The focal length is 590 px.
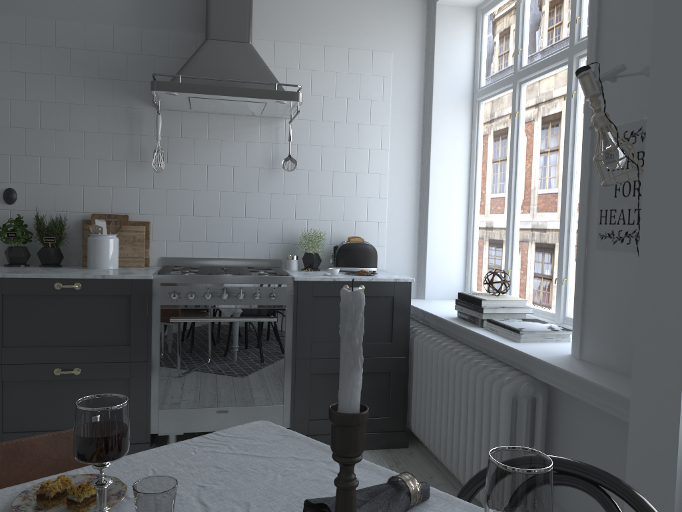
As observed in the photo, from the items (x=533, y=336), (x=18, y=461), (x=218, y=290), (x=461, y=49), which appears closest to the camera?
(x=18, y=461)

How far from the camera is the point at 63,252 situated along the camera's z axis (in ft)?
12.1

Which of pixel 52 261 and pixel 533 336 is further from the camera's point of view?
pixel 52 261

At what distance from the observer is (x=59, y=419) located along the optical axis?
10.4 ft

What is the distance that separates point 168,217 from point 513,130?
7.29 feet

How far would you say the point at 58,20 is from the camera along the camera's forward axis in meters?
3.60

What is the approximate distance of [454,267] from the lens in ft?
13.7

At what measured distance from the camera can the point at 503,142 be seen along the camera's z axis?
12.3 feet

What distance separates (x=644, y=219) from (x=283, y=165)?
2.58m

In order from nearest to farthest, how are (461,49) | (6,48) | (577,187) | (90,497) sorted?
1. (90,497)
2. (577,187)
3. (6,48)
4. (461,49)

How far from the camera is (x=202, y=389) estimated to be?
10.9ft

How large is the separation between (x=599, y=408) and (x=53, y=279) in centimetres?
267

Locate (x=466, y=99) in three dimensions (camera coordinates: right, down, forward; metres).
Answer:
(0.87, -1.09, 4.11)

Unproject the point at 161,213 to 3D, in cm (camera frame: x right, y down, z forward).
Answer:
(-115, -27, 380)

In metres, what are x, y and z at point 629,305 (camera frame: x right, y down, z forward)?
(1.03, 0.18, 2.10)

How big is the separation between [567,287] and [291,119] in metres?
1.95

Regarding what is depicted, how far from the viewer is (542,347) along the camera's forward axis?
8.43ft

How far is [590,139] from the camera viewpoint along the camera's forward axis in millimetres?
2320

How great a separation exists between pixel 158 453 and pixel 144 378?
211 cm

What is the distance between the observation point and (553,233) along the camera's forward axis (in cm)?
320

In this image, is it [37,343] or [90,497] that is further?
[37,343]

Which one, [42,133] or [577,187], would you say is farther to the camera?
[42,133]

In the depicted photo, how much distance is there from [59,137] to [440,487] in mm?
3020
